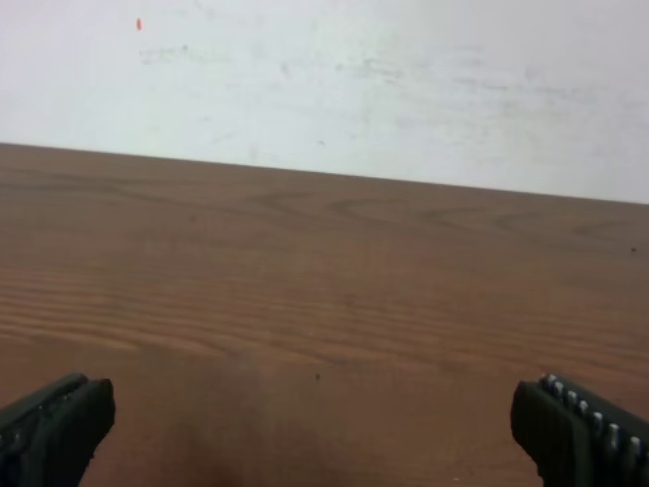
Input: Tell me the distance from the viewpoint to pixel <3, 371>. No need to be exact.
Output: 28 centimetres
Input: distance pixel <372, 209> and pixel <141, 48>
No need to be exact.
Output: 34 centimetres
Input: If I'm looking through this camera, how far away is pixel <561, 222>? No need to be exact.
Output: 57 centimetres
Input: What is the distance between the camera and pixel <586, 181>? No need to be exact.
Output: 64 centimetres
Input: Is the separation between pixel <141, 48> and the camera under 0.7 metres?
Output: yes
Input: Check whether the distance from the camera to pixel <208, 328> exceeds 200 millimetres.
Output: yes
